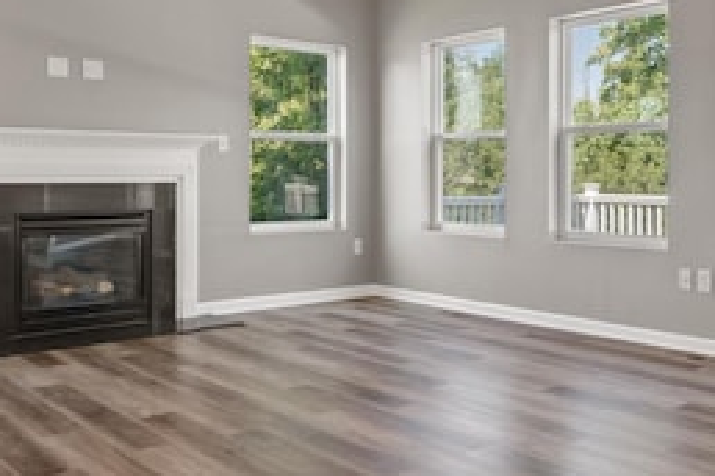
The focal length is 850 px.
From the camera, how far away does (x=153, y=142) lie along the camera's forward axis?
18.9ft

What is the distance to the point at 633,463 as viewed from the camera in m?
3.02

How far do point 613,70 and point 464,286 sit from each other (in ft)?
6.43

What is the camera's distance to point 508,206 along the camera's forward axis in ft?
19.6

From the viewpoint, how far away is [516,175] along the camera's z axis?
5894 mm

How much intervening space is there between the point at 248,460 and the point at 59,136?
301 cm

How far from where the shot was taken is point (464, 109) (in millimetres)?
6431

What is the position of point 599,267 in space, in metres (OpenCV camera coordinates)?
(1.55, 0.18, 5.34)

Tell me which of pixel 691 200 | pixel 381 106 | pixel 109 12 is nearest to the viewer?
pixel 691 200

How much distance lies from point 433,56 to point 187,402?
3.65 m

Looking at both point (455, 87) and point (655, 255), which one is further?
point (455, 87)

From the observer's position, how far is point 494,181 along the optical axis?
617 centimetres

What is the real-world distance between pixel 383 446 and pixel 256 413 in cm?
73

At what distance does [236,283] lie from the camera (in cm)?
640

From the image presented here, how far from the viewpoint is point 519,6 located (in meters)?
5.77

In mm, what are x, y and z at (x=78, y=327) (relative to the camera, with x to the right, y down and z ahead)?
(-1717, 545, 5521)

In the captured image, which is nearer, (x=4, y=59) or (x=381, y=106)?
(x=4, y=59)

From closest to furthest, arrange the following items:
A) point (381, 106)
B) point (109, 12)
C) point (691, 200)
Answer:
point (691, 200) → point (109, 12) → point (381, 106)

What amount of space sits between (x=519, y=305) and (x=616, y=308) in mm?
819

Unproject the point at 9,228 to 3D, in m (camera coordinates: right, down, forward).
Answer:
(-2.08, -0.08, 5.33)

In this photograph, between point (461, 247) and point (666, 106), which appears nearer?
point (666, 106)

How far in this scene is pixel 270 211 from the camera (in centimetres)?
662

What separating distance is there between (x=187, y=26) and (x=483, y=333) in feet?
9.77
